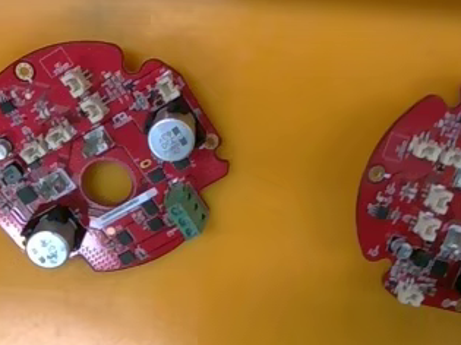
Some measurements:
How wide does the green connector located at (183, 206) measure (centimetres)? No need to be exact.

2 cm.

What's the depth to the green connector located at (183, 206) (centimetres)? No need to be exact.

21 cm.

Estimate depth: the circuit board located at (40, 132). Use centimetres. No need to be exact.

21 cm.

